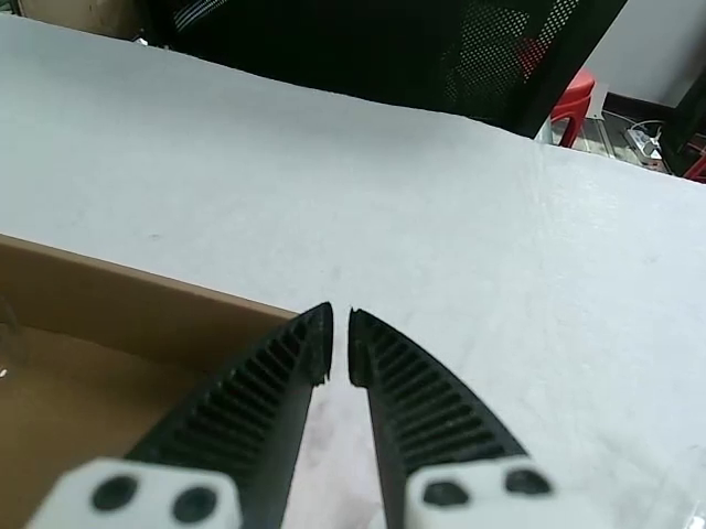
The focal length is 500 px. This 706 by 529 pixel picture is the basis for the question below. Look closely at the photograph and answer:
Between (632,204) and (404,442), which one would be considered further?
(632,204)

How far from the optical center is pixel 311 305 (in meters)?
0.25

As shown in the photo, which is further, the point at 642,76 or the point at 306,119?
the point at 642,76

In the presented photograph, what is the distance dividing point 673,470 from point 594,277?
0.12 meters

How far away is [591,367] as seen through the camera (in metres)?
0.25

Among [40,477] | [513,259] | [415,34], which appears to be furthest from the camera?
[415,34]

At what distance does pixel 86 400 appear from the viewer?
0.19m

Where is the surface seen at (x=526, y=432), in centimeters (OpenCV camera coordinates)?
(7.3, 7.5, 22.1)

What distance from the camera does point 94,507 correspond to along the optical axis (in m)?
0.07

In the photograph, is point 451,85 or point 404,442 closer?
point 404,442

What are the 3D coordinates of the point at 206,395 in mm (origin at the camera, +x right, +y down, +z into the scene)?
(-31, 26, 99)

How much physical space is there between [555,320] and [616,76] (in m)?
1.68

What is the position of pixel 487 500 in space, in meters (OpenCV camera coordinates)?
(0.018, 0.034, 0.071)

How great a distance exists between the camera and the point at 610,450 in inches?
8.77

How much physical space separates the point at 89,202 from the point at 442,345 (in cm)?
20.0

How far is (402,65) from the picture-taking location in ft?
1.51

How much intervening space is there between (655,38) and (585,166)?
4.912 feet

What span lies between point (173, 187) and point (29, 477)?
0.16 metres

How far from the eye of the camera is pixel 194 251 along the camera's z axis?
0.26 metres

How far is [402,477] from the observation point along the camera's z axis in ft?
0.27

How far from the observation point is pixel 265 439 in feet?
0.30

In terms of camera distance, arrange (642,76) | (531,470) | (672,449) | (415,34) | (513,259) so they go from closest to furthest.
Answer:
1. (531,470)
2. (672,449)
3. (513,259)
4. (415,34)
5. (642,76)

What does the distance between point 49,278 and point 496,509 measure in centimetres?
17.3
